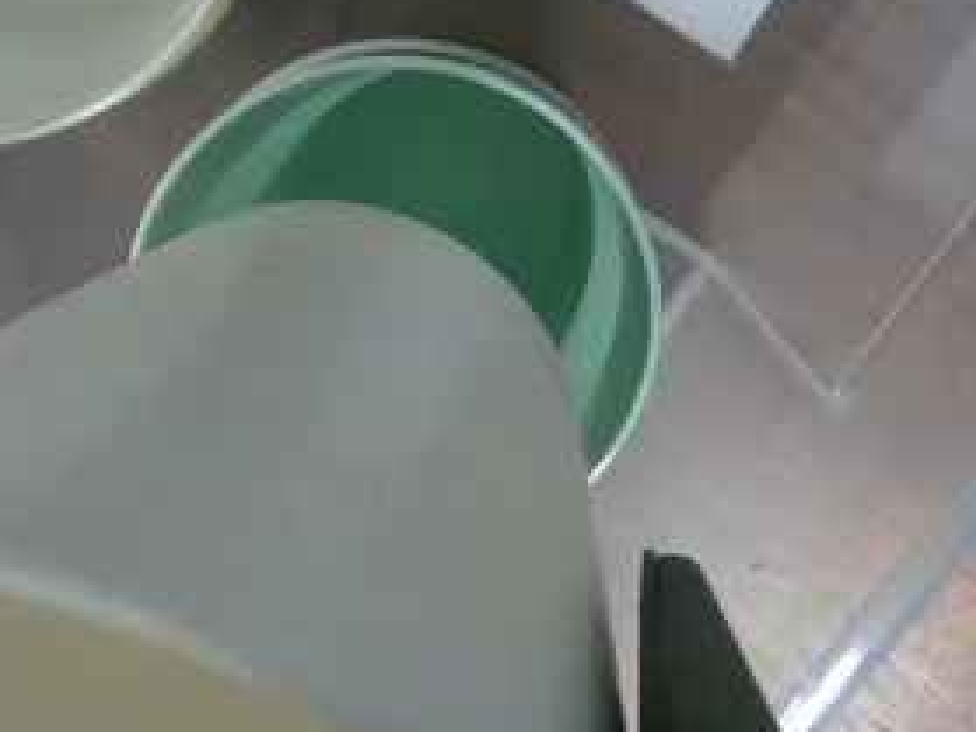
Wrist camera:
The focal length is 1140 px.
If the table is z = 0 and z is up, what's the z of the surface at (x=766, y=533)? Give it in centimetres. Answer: about 0.0 centimetres
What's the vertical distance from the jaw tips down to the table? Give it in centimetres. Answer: about 18.6 centimetres
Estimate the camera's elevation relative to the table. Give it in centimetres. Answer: about 26.9 centimetres
